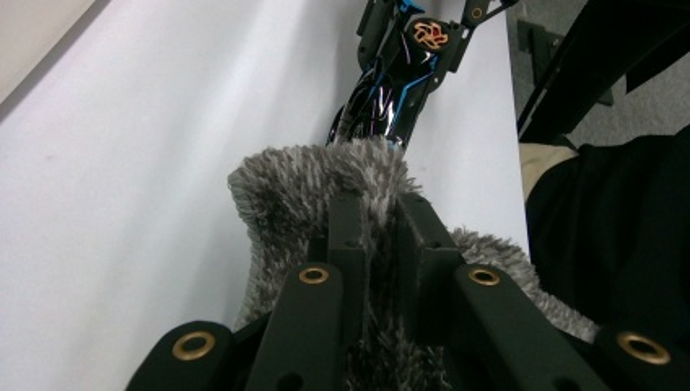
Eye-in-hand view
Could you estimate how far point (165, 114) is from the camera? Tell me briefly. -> Estimated at 0.199 meters.
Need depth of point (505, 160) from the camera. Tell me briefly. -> Roughly 0.222 meters from the viewpoint.
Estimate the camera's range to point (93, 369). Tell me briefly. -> Approximately 0.145 meters.
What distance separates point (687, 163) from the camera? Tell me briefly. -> Roughly 0.281 meters from the viewpoint.
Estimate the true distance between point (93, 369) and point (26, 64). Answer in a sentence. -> I'd say 0.160 meters.
